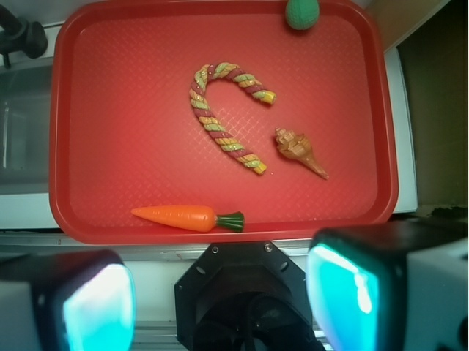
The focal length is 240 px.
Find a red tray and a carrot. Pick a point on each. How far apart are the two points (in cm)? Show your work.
Red tray: pixel (74, 109), depth ≈ 28.9 cm
Carrot: pixel (187, 218), depth ≈ 26.4 cm
Difference in the image plane ≈ 19.4 cm
Depth difference = 28.9 − 26.4 = 2.5 cm
Total distance = √(difference in the image plane² + depth difference²) = √(19.4² + 2.5²) = 19.6 cm
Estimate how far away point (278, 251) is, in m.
0.28
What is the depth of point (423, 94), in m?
0.29
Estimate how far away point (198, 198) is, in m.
0.29
